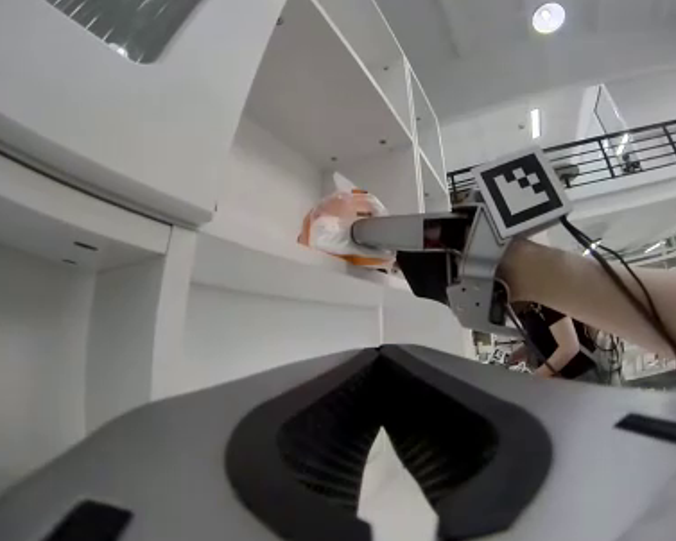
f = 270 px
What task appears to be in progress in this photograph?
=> Handling a packaged item at a shelf
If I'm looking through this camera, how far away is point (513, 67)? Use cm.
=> 198.8
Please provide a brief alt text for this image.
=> Wrist-camera view of grippers near white shelving
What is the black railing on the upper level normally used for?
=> Preventing people from falling
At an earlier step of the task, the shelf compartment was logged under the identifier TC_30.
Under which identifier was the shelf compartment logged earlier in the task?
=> The shelf compartment was logged under the identifier TC_30.
